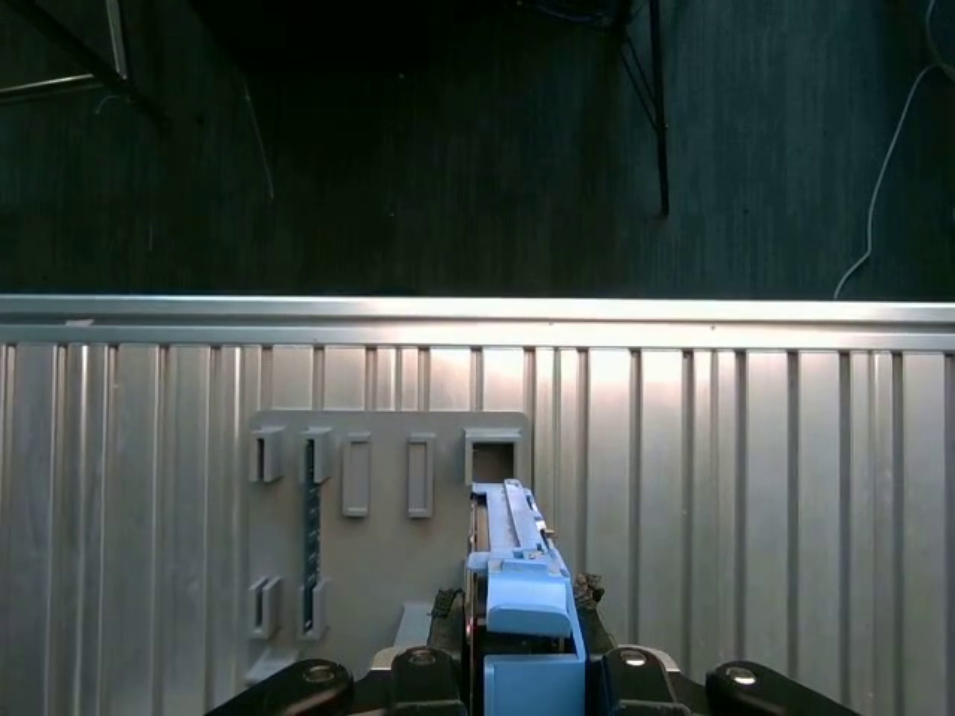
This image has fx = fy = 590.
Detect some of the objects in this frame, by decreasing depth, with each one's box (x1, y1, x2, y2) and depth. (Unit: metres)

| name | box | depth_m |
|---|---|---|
| black metal stand | [619, 0, 670, 215] | 1.241 |
| black metal stand | [0, 0, 169, 128] | 1.082 |
| gray plastic board | [245, 410, 533, 682] | 0.430 |

